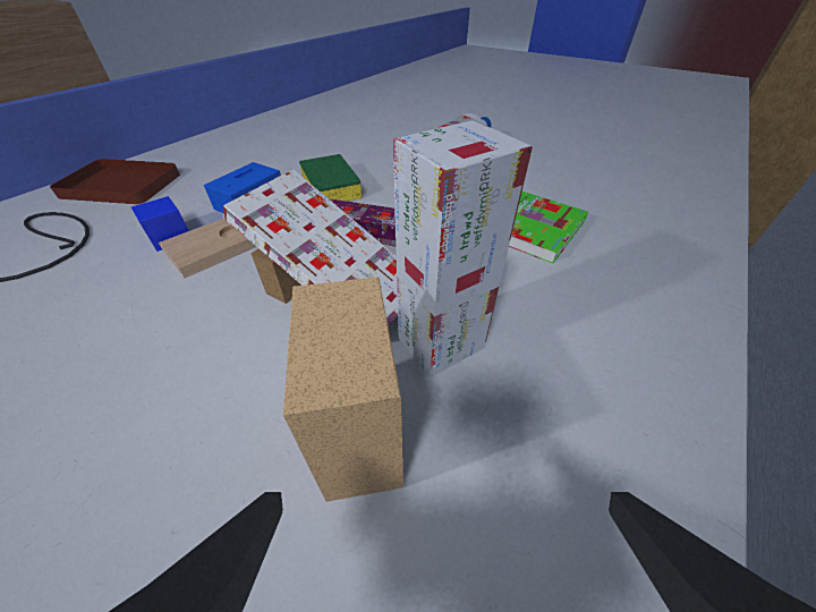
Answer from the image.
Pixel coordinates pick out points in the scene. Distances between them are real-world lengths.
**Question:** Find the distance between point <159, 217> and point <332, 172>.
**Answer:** Approximately 242 mm.

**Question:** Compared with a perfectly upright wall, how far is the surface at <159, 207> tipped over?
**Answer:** Approximately 89°.

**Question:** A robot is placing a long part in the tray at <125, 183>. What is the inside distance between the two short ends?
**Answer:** Approximately 146 mm.

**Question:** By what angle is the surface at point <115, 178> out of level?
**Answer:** Approximately 0°.

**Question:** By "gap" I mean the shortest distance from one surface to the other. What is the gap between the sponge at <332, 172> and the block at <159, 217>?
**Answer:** Approximately 174 mm.

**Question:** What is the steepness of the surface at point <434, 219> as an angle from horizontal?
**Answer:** Approximately 90°.

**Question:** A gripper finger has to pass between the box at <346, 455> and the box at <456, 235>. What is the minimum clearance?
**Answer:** Approximately 35 mm.

